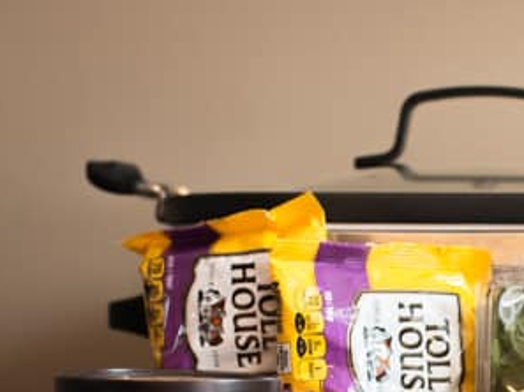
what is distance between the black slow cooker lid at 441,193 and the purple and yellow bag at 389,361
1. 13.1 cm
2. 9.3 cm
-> 2. 9.3 cm
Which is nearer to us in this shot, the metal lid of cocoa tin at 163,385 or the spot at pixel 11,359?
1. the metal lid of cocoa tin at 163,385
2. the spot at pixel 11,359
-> 1. the metal lid of cocoa tin at 163,385
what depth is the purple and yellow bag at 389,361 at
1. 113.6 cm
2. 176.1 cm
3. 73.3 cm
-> 1. 113.6 cm
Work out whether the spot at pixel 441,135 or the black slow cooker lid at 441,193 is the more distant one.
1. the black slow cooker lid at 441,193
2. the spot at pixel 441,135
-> 2. the spot at pixel 441,135
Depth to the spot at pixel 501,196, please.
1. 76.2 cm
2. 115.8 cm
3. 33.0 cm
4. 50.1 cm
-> 2. 115.8 cm
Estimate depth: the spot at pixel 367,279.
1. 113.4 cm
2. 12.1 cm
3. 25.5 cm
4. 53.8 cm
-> 1. 113.4 cm
